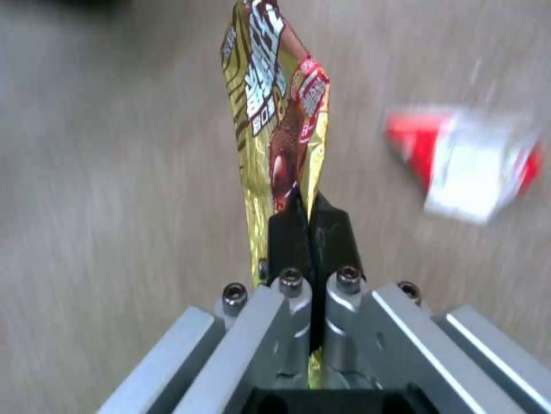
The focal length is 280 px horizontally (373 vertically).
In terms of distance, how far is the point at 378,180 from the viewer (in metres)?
0.334

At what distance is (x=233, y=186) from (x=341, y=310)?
267 mm

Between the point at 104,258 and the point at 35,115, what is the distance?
0.226 metres

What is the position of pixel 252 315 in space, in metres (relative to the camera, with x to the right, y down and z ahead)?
(-0.007, 0.022, 0.077)

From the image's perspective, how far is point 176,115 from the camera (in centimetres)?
39.1

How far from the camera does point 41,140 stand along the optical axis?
0.388m

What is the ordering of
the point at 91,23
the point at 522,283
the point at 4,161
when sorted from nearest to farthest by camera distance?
the point at 522,283 → the point at 4,161 → the point at 91,23

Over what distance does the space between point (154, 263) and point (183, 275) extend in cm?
3.8

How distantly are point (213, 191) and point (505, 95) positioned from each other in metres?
0.389

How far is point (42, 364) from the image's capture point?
28.7cm

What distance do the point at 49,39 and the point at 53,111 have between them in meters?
0.129

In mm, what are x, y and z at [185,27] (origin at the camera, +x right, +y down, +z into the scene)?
(-148, -219, 452)

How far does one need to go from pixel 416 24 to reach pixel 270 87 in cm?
38.3

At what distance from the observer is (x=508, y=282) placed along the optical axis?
11.19 inches

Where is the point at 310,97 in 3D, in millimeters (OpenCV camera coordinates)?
(15, -37, 124)

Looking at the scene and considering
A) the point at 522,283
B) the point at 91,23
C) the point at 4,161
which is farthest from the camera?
the point at 91,23

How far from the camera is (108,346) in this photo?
0.949ft

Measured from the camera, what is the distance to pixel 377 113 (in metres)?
0.368

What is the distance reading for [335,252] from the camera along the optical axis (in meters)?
0.107

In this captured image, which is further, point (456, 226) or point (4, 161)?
point (4, 161)

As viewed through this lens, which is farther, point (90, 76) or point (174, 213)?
point (90, 76)

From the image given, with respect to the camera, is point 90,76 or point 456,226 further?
point 90,76

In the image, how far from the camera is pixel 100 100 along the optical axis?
0.412 m
